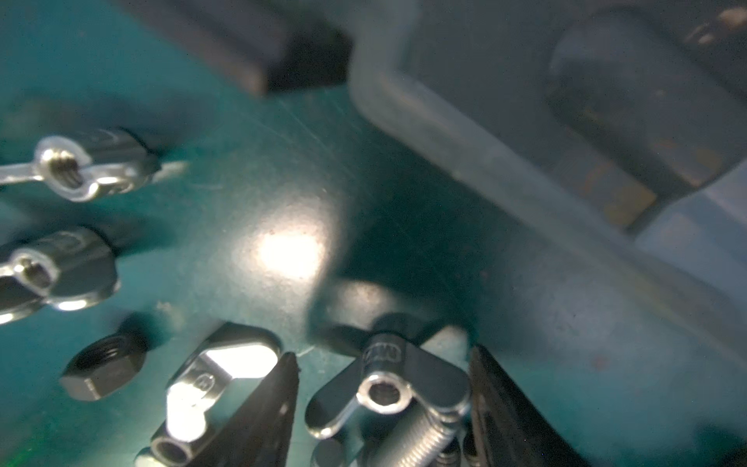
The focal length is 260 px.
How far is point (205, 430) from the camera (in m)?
0.112
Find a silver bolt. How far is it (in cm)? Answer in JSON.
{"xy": [417, 445], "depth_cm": 9.3}
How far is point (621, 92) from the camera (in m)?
0.064
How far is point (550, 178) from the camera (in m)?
0.073
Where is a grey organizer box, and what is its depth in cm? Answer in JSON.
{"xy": [525, 170], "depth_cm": 7.3}
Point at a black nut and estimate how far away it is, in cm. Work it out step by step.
Location: (102, 373)
Opposite edges: (90, 345), (116, 390)
Size in pixels = sqrt((116 - 90)**2 + (390 - 345)**2) = 52 px
Actual size ~ 1.9 cm
Distance from the camera = focal length * actual size / size in pixels = 260 * 1.9 / 52 = 9.5 cm
